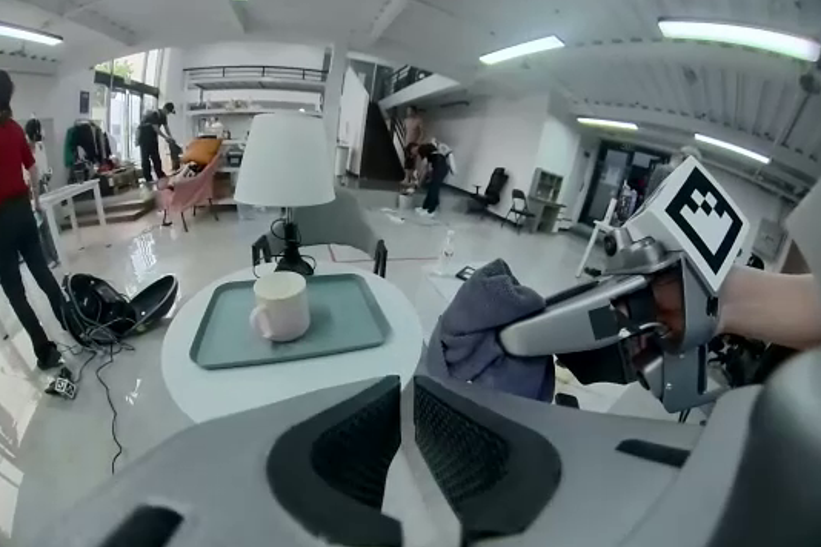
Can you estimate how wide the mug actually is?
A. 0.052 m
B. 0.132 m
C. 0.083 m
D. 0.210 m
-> C
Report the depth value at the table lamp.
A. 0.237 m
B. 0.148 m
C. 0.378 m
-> C
